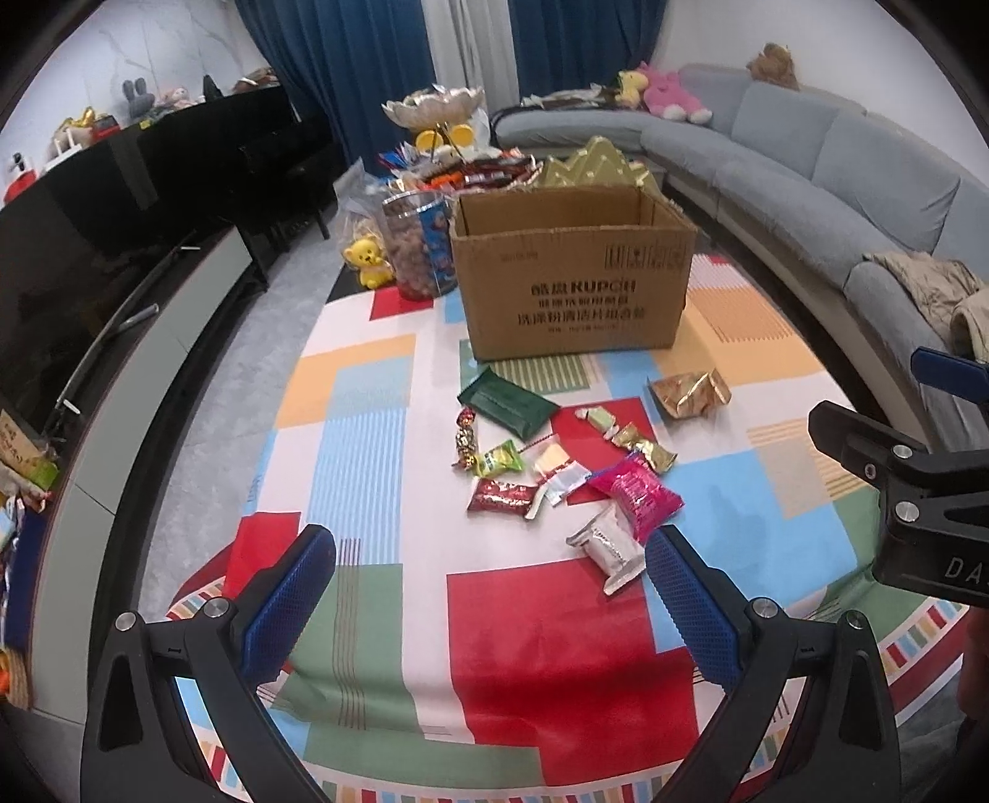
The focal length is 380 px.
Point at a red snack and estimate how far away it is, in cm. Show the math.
Location: (499, 497)
Edge pixels: (471, 494), (539, 503)
Apparent size = sqrt((539 - 471)^2 + (503 - 494)^2) = 69 px
Actual size ≈ 5.6 cm
Distance from the camera = focal length * actual size / apparent size = 380 * 5.6 / 69 = 30.8 cm
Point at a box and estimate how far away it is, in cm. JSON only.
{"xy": [564, 269], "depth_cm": 32.2}
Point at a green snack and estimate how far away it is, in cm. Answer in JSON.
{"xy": [499, 399], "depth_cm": 37.8}
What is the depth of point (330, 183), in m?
1.97
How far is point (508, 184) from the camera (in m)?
0.55
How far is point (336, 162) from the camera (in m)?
2.01
